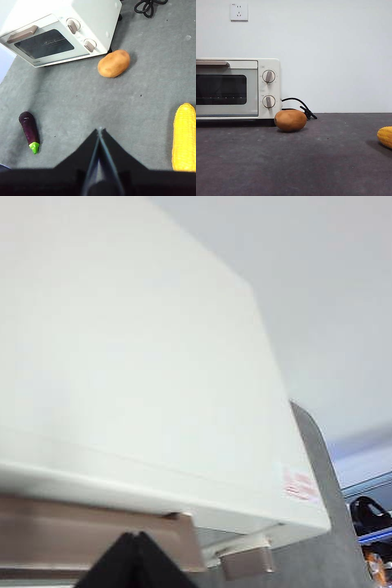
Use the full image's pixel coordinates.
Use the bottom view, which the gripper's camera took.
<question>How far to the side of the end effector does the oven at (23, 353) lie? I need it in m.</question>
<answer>left: 0.041 metres</answer>
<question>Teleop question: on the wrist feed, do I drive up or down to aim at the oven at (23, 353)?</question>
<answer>up</answer>
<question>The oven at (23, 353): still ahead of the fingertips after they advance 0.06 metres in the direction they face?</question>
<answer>yes</answer>
